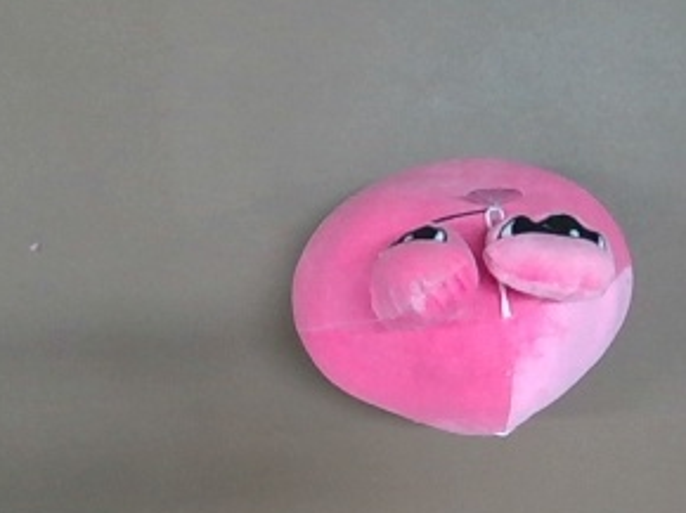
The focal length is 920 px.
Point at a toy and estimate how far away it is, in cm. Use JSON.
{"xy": [462, 287], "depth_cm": 39.3}
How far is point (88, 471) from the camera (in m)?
0.620
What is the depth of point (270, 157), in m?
0.573
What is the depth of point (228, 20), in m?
0.557
